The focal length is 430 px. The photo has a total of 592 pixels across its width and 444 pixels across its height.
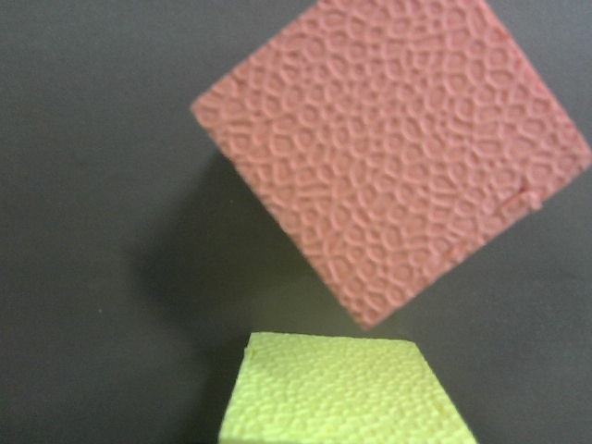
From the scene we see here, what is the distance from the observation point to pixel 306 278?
0.509 ft

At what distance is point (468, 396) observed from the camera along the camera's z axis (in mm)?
160

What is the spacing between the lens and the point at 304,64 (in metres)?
0.086

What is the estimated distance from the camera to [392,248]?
0.299ft

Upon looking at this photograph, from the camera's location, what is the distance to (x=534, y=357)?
157 millimetres

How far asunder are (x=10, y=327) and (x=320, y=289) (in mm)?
116

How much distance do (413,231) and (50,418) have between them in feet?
0.518

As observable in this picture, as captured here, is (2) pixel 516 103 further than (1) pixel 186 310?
No

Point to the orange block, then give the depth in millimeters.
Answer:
(397, 156), 88 millimeters

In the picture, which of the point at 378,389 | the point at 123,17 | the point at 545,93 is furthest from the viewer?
the point at 123,17

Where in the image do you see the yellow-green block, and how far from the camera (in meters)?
(342, 394), 0.119 meters

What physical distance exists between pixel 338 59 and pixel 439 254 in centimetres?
4.5

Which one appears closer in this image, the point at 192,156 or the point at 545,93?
the point at 545,93

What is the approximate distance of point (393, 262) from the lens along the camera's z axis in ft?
0.301

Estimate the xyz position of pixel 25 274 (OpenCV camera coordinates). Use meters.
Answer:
(-0.099, 0.018, 0.157)

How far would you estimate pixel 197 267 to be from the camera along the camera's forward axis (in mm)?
155

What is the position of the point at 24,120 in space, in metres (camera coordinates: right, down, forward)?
(-0.095, -0.036, 0.149)

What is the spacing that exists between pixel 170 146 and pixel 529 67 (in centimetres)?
11.1

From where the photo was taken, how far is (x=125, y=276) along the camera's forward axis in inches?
6.15
